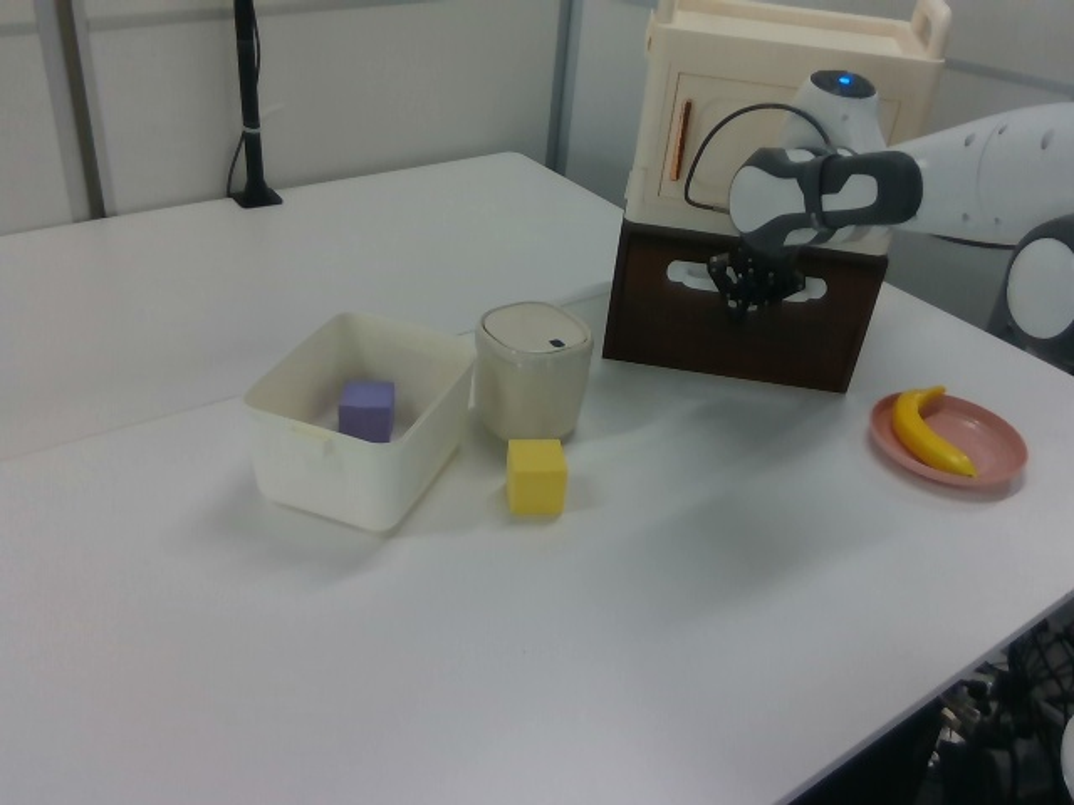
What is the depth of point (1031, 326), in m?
0.695
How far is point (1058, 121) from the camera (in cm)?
75.1
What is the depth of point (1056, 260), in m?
0.670
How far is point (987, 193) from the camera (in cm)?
79.8
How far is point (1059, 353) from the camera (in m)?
0.687
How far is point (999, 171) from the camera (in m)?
0.784
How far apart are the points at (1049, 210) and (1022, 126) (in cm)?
7.3
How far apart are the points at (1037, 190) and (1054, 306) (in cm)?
12.9
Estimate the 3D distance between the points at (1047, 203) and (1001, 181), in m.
0.044
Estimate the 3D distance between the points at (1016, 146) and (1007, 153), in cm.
0.8
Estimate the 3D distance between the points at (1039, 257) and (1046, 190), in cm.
9.4
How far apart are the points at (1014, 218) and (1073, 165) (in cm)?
6.7
